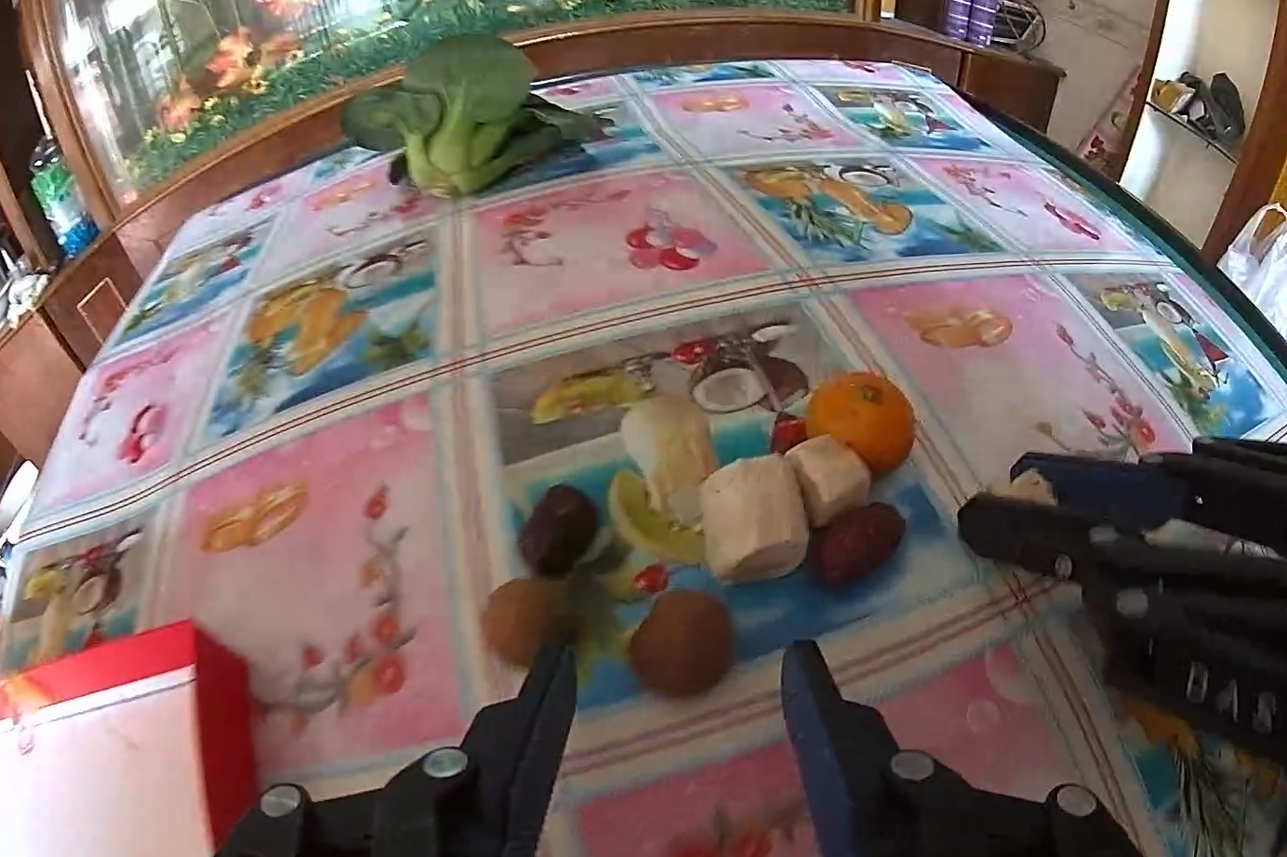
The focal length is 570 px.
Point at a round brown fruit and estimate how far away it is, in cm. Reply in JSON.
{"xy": [683, 641], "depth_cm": 12.2}
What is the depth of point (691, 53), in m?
0.891
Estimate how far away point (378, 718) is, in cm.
12.9
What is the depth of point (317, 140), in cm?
75.7
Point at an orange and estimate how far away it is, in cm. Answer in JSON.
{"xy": [855, 406], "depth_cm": 14.8}
